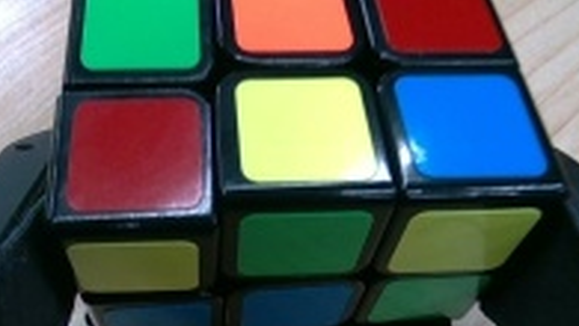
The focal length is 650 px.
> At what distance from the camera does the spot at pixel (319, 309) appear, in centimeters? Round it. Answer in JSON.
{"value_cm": 8}
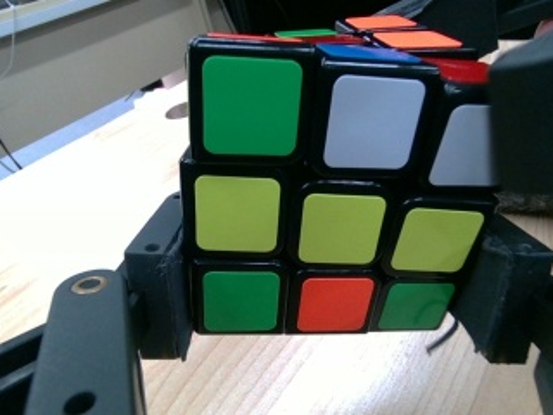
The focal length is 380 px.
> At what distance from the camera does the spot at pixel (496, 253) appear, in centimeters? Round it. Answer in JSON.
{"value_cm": 7}
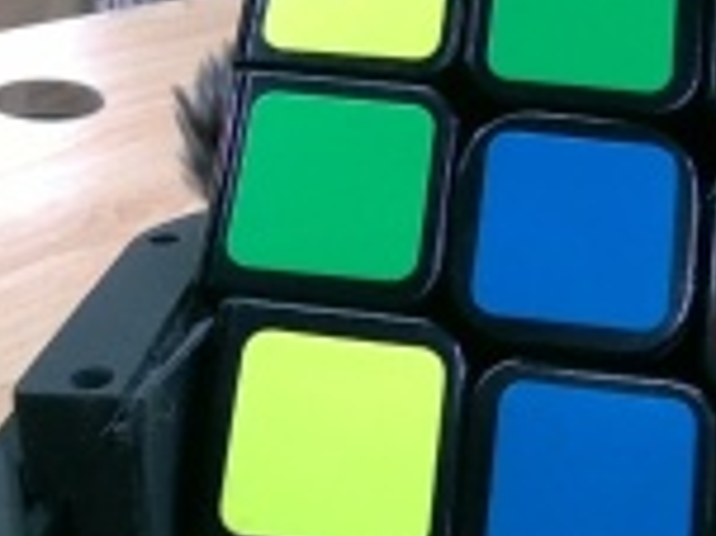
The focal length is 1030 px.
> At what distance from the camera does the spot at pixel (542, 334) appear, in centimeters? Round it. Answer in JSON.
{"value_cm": 9}
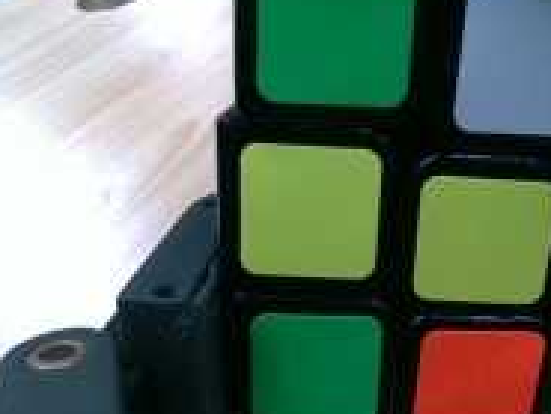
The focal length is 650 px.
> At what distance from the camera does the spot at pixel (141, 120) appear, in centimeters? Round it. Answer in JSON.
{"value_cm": 31}
